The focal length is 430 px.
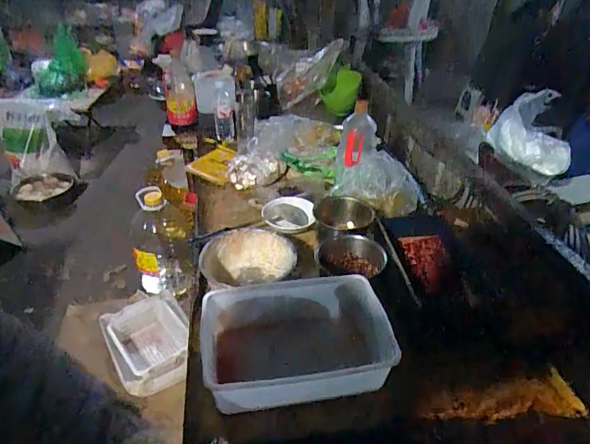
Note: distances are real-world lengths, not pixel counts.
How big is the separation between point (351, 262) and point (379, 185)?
0.909 ft

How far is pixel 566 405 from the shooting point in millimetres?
767

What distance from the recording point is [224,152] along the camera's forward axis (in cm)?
149.2

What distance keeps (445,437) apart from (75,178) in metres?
2.560

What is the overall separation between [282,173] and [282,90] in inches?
35.82

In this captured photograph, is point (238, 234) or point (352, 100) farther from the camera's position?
point (352, 100)

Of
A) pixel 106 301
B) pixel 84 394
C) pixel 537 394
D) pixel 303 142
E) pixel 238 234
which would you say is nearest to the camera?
pixel 84 394

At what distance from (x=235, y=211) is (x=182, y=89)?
634mm

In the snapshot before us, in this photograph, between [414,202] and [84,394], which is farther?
[414,202]

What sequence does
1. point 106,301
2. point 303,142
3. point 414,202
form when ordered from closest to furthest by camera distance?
1. point 414,202
2. point 303,142
3. point 106,301

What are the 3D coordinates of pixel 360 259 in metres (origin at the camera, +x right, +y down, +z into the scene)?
(0.155, 0.089, 1.027)

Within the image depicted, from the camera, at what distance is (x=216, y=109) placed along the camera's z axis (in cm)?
158.1

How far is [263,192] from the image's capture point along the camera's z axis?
1.332m

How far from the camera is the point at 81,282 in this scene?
210.3cm

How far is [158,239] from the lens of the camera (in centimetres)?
212.1

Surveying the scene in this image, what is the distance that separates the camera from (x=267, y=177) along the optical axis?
130.9cm

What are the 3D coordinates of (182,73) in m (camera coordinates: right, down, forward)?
(-0.419, -0.553, 1.615)

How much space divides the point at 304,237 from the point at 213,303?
1.252 ft

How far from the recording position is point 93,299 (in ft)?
6.796

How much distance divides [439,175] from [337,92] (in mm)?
965

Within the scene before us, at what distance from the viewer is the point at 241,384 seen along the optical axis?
67.5cm

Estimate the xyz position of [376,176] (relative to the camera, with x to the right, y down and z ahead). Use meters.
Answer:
(0.223, -0.126, 1.195)

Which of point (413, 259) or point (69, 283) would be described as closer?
point (413, 259)
